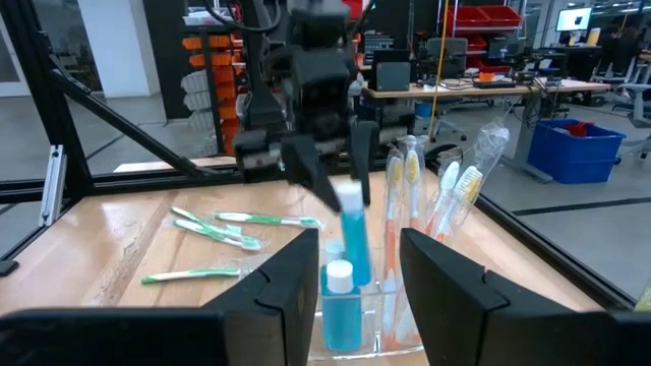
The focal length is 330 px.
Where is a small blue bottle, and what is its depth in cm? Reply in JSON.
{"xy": [340, 293], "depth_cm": 27.8}
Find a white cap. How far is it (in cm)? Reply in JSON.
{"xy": [340, 267], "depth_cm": 27.9}
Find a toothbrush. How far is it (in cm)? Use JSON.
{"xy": [197, 273], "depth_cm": 41.7}
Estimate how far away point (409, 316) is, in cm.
31.2
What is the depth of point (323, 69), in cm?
29.4
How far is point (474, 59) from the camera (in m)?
4.237
